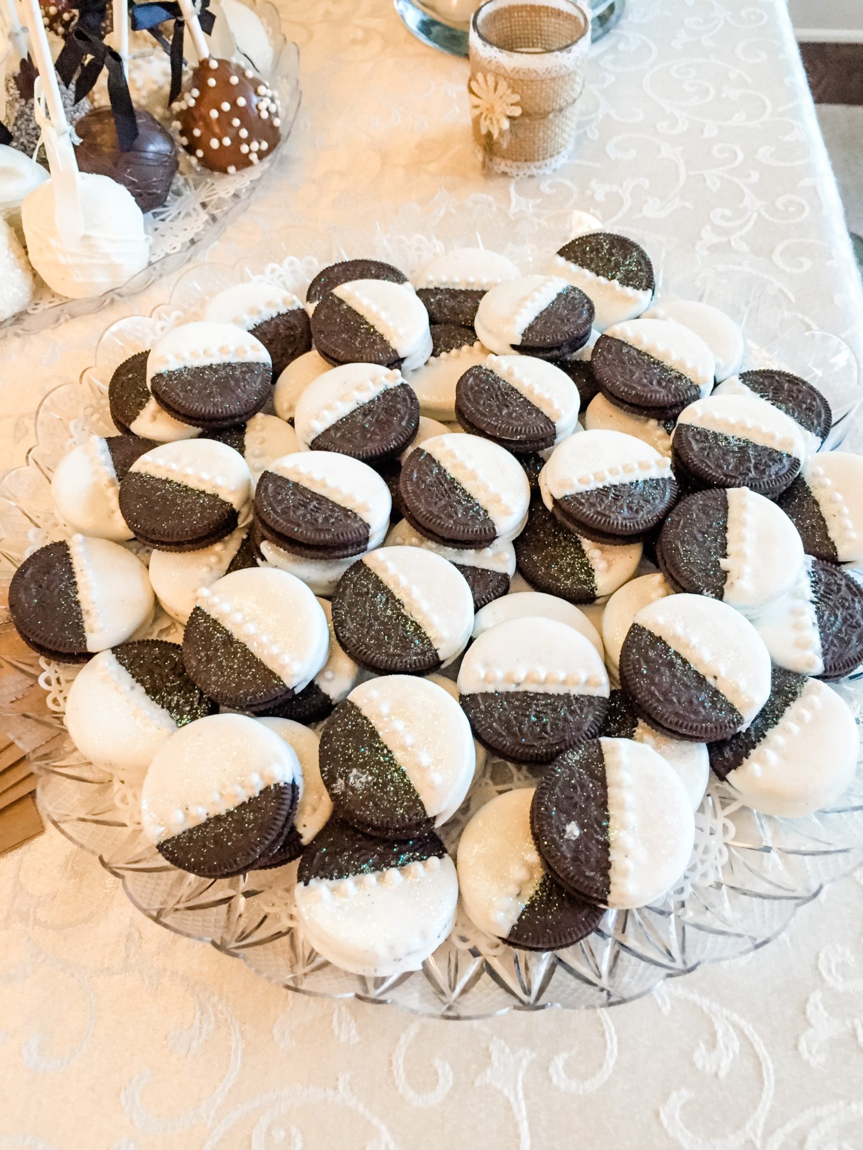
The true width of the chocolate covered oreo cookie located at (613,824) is 46 mm.
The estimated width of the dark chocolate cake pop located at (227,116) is 42 mm.
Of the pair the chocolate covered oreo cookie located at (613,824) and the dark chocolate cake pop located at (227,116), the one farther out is the dark chocolate cake pop.
